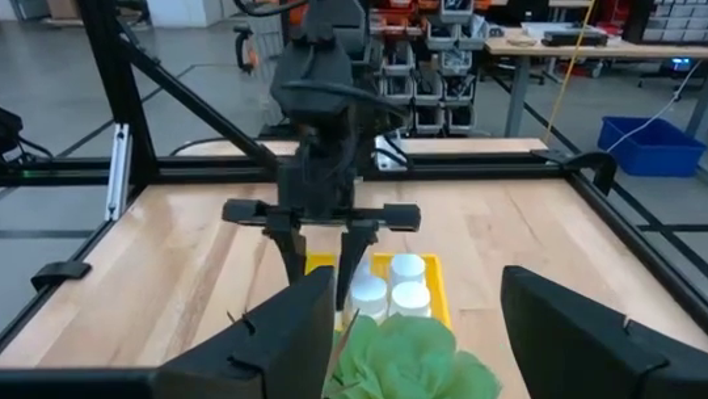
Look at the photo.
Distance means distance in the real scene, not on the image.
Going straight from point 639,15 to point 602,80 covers 2.51 m.
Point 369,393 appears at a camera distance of 0.21 m.
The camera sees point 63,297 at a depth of 0.50 m.
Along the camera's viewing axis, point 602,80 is 4.27 m out.
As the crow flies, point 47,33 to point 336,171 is 6.79 m.
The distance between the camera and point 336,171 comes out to 0.34 m.
